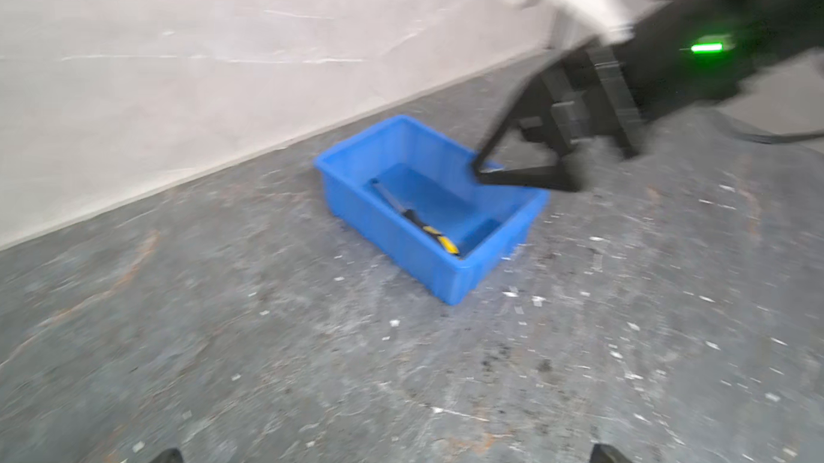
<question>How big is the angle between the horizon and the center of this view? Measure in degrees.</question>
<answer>approximately 42 degrees</answer>
